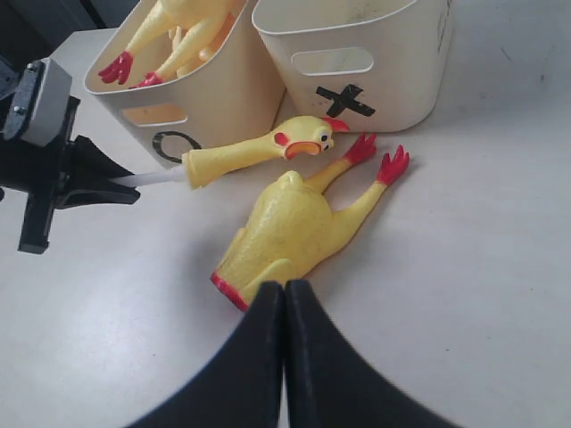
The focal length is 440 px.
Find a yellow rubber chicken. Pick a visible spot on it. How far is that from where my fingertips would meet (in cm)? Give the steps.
Where the fingertips would meet: pixel (282, 311), depth ≈ 12.0 cm
Yellow rubber chicken: pixel (292, 232), depth ≈ 36.4 cm
Forward = object depth - fingertip depth = 36.4 - 12.0 = 24.4 cm
Right of the fingertips ≈ 0.7 cm
Down from the fingertips ≈ -0.1 cm
Straight-line distance = √(forward² + right² + down²) = √(24.4² + 0.7² + (-0.1)²) = 24.4 cm
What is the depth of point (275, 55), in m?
0.432
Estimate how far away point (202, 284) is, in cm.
43.9
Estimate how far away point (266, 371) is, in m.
0.075
